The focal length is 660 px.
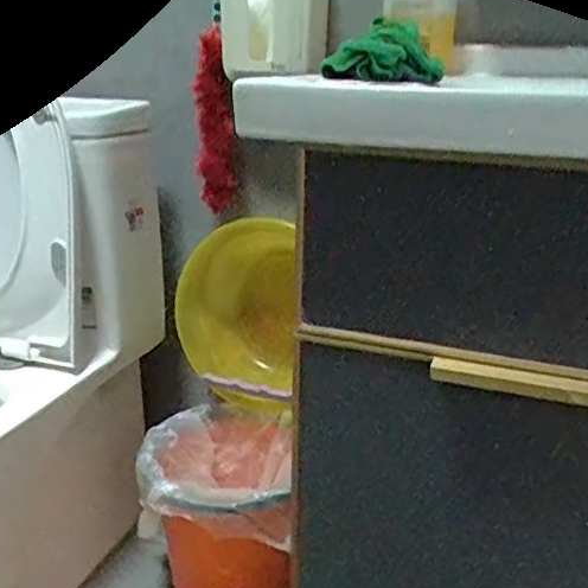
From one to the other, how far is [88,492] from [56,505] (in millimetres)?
58

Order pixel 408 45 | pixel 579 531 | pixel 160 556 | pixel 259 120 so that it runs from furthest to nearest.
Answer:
1. pixel 160 556
2. pixel 408 45
3. pixel 579 531
4. pixel 259 120

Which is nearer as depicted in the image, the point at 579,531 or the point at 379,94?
the point at 379,94

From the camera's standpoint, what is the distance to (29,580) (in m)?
0.959

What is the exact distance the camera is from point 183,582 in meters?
0.951

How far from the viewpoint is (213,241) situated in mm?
1015

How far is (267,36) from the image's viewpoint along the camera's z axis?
33.97 inches

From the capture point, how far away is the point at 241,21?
86.7 centimetres

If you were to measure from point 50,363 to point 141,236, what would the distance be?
0.230 m

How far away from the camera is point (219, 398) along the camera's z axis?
1.046 m

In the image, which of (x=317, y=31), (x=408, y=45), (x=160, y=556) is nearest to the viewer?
(x=408, y=45)

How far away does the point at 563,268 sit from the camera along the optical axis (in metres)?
0.520

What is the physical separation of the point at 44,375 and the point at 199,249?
0.290m

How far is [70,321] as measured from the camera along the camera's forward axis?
0.903m

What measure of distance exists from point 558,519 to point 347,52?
1.475 feet

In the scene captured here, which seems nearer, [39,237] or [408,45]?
[408,45]

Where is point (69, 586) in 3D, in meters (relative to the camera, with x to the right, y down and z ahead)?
(-0.339, 0.441, 1.003)

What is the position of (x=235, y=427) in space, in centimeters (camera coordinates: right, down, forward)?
(-9.3, 21.2, 105.7)

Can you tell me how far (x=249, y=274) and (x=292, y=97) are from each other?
57.8cm

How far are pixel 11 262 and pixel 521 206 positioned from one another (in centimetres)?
70.9

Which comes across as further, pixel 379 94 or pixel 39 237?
pixel 39 237

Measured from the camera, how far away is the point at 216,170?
3.277ft

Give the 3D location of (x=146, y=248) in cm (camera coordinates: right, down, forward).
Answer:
(-22.7, -7.0, 102.6)
